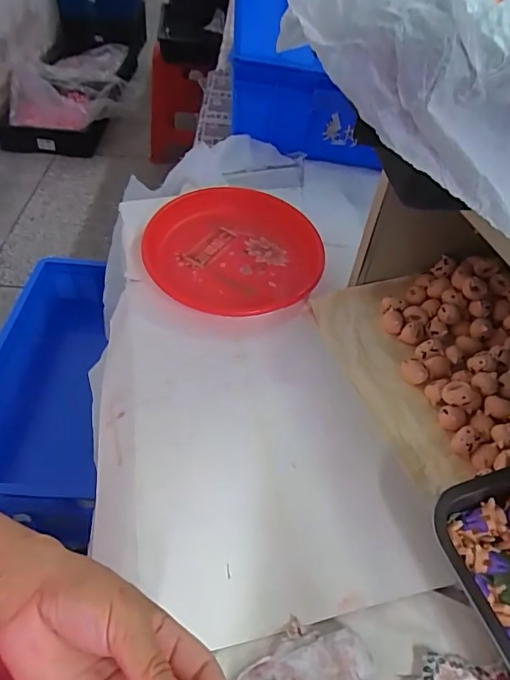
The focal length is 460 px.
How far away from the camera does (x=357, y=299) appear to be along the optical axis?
58.8 centimetres

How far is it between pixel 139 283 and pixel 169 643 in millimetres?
440

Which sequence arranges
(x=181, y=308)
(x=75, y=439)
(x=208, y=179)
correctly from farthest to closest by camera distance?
(x=75, y=439)
(x=208, y=179)
(x=181, y=308)

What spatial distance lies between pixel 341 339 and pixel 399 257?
4.97 inches

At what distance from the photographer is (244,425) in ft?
1.59

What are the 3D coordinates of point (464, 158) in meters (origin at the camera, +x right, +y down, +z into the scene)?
(0.089, -0.077, 0.196)

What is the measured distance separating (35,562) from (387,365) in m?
0.40

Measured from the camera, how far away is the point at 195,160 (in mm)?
763

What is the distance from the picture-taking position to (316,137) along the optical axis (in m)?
0.80

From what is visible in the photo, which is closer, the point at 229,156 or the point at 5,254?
the point at 229,156

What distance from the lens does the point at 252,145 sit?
78.8 cm

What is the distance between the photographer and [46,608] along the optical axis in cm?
25.6

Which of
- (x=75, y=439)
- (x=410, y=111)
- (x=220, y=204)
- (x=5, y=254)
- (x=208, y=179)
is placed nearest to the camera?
(x=410, y=111)

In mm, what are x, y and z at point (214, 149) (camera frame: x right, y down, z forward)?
(-68, -324, 785)

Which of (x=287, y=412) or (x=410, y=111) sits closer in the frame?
(x=410, y=111)

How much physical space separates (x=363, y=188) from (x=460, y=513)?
55.8 cm

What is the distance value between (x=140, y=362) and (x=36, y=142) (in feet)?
6.98

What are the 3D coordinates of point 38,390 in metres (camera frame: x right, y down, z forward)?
(-0.501, 0.118, 1.071)

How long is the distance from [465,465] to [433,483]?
0.122 ft

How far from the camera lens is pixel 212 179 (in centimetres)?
77.3

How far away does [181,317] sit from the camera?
56.1cm

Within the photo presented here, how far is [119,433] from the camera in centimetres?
47.8

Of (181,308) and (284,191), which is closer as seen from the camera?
(181,308)
